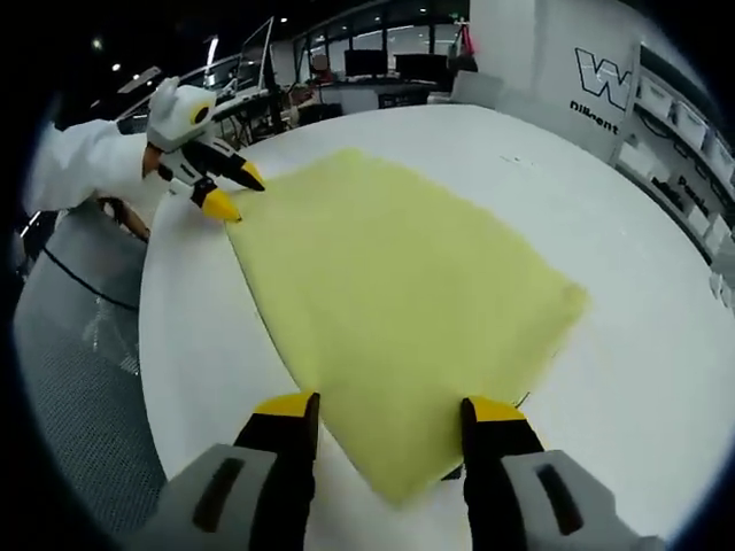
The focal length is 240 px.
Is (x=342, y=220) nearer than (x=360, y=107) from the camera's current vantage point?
Yes

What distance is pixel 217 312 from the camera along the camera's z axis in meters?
0.16

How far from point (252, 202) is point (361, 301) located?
0.688ft

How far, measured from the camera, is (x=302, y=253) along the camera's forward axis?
0.19 m

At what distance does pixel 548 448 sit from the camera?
91 mm

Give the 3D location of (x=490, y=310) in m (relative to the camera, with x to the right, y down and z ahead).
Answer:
(0.074, 0.016, 0.151)

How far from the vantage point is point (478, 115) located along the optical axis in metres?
0.60

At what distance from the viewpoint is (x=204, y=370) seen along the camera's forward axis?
129 millimetres

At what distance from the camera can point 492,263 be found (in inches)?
7.03

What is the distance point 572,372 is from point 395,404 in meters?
0.12

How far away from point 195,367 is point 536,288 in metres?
0.26

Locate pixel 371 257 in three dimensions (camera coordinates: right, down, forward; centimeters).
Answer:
(-0.7, -2.2, 18.6)

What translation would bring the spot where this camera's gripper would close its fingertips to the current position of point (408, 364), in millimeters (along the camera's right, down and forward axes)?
(4, -11, 5)

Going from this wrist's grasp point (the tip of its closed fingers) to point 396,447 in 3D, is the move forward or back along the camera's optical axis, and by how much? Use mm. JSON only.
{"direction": "back", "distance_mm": 24}

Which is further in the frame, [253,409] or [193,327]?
[193,327]

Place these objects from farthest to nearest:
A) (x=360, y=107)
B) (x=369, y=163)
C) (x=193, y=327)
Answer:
(x=360, y=107) → (x=369, y=163) → (x=193, y=327)

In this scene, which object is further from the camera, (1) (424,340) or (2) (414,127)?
(2) (414,127)

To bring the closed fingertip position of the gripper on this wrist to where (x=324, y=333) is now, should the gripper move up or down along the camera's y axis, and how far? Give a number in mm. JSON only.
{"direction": "up", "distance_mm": 26}

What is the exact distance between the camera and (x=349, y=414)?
11.6cm

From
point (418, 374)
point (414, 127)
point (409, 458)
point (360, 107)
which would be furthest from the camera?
point (360, 107)

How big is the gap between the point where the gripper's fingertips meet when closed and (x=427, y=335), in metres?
0.04

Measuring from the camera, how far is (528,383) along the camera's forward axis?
0.386ft

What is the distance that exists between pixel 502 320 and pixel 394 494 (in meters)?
0.12

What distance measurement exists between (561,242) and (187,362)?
1.154 ft

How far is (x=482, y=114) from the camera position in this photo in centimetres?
63.2

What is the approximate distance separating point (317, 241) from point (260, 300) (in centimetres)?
7.1

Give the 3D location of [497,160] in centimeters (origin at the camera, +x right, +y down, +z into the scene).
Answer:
(19.3, -20.9, 32.7)
